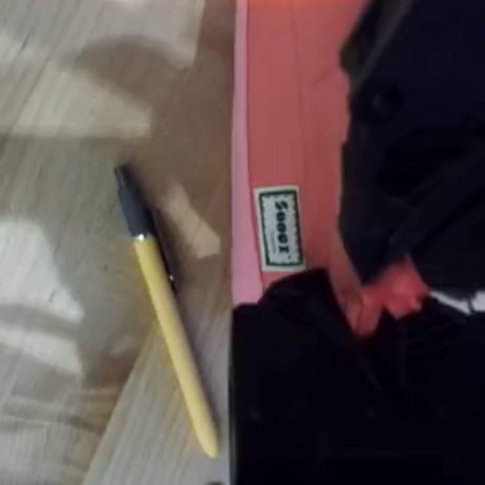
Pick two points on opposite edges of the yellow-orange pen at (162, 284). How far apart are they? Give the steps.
Real size ≈ 14.8 cm
Edges: (124, 165), (217, 455)
Size in the image = √((217 - 124)² + (455 - 165)²) = 305 px
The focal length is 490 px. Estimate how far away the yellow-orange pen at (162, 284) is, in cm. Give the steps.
Distance = focal length · real size / size in the image = 490 · 14.8 / 305 = 23.8 cm
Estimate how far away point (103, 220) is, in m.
0.22
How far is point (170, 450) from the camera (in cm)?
23.9
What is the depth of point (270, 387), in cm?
10.5
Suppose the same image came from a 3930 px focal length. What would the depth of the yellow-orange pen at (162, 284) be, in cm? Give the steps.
Distance = focal length · real size / size in the image = 3930 · 14.8 / 305 = 190.7 cm
